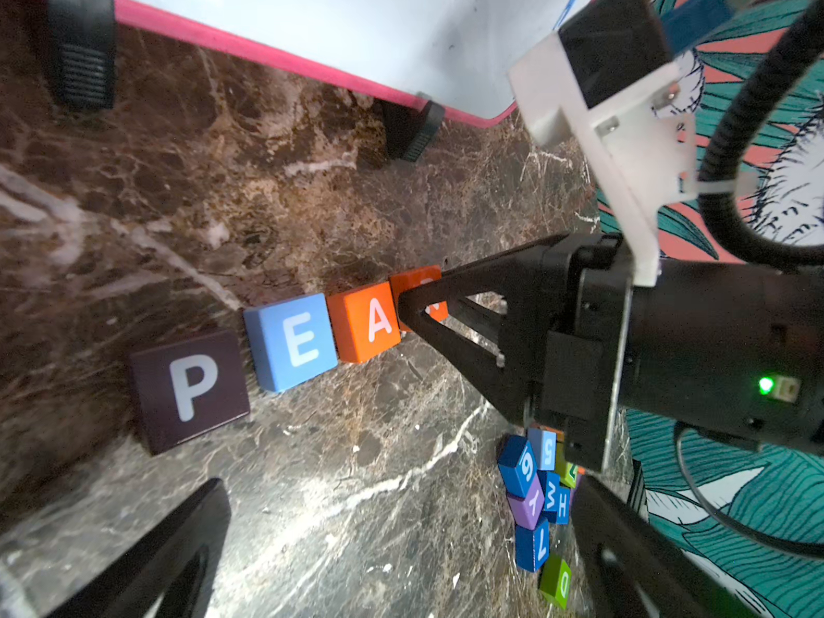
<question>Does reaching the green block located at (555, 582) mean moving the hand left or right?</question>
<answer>Right, I think.</answer>
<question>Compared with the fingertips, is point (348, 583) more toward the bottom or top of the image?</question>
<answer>Point (348, 583) is nearer the bottom of the image than the fingertips.</answer>
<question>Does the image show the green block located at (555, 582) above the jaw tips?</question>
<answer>No.</answer>
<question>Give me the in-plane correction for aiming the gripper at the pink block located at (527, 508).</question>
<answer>Slide 99 millimetres to the right and 168 millimetres down.</answer>
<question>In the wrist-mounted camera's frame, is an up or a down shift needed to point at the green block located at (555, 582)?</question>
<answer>Go down to aim at the green block located at (555, 582).</answer>
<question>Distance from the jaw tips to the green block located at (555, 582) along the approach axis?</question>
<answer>That'd be 103 millimetres.</answer>
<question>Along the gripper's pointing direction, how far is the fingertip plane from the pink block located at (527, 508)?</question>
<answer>About 108 millimetres, forward only.</answer>
